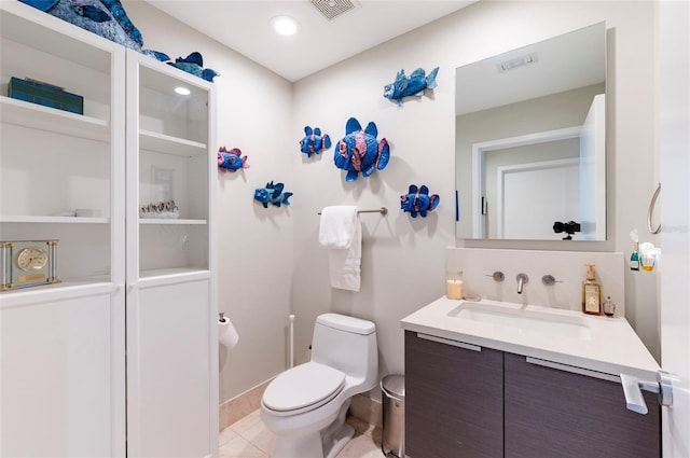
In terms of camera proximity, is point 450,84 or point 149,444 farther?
point 450,84

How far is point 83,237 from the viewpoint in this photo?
125cm

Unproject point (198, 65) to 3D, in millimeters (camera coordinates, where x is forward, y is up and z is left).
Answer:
(1531, 836, 746)

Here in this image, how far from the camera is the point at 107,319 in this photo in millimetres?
1185

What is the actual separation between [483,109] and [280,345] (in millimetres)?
2081

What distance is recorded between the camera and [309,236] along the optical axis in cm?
229

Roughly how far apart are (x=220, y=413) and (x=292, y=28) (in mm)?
2375

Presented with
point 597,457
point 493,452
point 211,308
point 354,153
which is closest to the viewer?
point 597,457

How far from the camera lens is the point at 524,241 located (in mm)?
1492

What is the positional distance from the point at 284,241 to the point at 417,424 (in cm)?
152

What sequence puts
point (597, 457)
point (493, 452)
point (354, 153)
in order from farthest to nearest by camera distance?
point (354, 153) → point (493, 452) → point (597, 457)

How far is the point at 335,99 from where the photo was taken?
214cm

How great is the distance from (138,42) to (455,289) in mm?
1931

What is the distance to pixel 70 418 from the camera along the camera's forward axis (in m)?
1.10

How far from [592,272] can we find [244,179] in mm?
1967

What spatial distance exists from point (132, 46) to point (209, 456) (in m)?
1.97

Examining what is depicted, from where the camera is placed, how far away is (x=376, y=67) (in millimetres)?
1959

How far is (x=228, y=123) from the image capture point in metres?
1.93

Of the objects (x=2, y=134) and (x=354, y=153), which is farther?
(x=354, y=153)

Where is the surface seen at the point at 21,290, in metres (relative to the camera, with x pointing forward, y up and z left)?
(1.05, -0.21, 1.13)

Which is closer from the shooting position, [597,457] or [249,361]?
[597,457]

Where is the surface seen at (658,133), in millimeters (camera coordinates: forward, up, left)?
(1168, 374, -1219)

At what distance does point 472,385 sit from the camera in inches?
42.0
